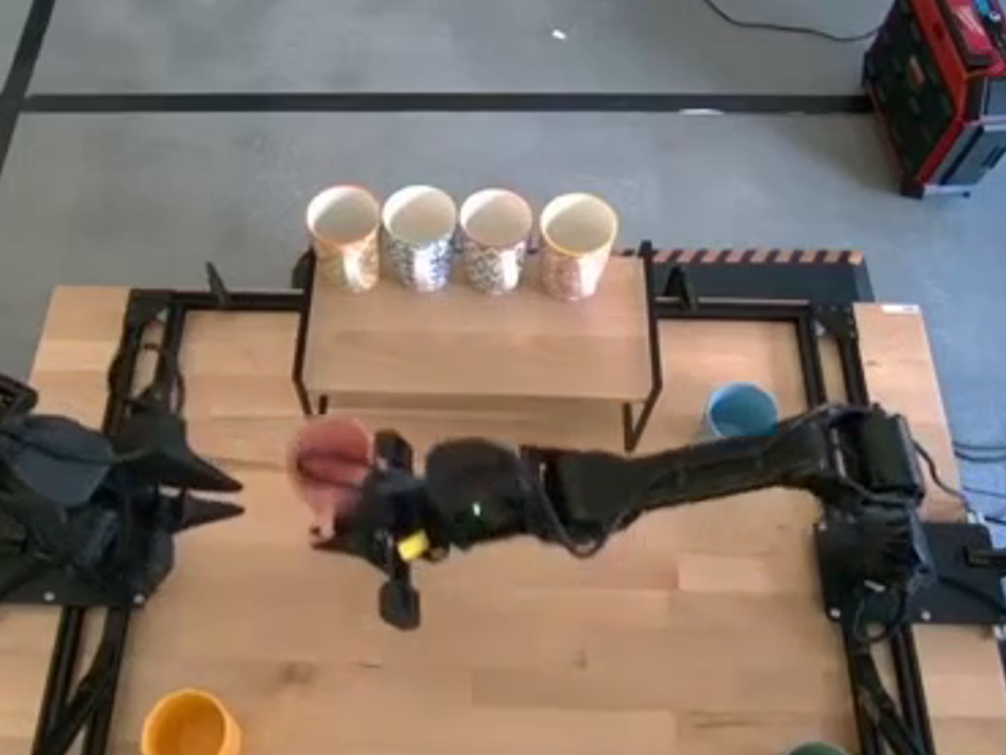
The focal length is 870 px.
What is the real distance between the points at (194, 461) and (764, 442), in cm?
48.2
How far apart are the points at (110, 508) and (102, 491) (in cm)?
2.1
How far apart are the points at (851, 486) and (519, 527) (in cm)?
27.2
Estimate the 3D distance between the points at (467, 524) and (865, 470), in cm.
33.1
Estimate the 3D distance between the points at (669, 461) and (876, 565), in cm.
33.9
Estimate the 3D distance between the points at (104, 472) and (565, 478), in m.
0.375
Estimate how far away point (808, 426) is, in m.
0.686
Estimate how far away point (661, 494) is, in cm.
71.4
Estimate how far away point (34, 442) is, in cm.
59.6
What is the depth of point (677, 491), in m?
0.710
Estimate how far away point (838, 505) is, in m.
0.703
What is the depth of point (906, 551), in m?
0.887
